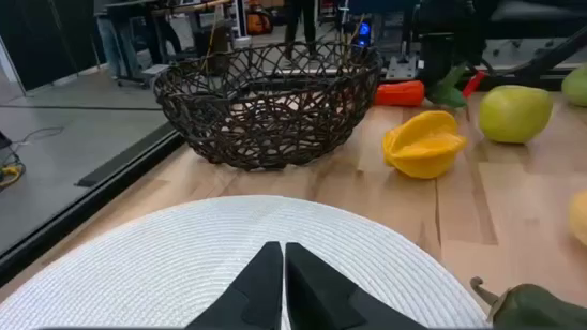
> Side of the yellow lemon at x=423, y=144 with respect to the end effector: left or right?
right
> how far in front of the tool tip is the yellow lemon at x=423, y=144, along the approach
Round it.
29 cm
